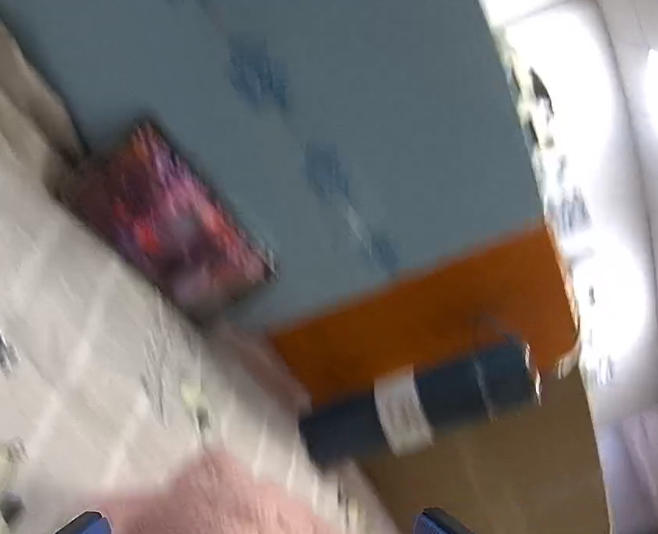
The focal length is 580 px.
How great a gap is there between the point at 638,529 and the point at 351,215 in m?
8.16

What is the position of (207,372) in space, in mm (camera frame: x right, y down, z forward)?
(-85, 73, 395)

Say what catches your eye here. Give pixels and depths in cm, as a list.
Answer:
- blue partition (263,39): 30.7 cm

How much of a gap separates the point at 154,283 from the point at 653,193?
184.16 inches

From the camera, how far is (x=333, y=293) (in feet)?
1.52

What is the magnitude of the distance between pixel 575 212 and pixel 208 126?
182.50 inches

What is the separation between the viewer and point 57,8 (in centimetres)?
26.7

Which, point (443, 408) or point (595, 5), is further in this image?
point (595, 5)

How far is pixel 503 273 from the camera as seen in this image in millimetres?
519

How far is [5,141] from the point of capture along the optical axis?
0.919 feet

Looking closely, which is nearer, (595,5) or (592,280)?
(595,5)

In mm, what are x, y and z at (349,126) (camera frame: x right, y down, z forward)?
(14, -89, 358)

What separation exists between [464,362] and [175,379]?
0.846 ft

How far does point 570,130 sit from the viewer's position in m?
4.08

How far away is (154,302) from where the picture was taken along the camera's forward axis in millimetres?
367

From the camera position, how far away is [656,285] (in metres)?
4.82

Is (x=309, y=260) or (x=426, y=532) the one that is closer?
(x=426, y=532)

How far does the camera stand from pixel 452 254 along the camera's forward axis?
1.490ft
